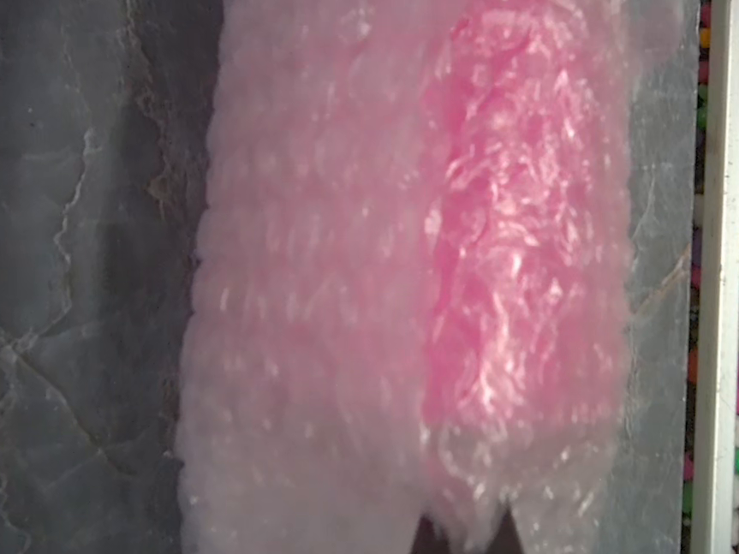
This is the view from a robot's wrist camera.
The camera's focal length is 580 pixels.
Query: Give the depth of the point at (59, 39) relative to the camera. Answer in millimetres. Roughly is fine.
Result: ~168 mm
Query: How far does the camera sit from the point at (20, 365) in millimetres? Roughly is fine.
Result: ~174 mm
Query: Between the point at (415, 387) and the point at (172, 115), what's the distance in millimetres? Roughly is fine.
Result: ~124 mm
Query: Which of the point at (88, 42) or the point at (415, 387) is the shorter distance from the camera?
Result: the point at (415, 387)
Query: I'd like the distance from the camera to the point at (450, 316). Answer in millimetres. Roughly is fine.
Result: ~80 mm
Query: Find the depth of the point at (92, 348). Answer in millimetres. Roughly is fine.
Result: ~175 mm
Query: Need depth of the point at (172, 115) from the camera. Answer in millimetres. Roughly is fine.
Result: ~172 mm
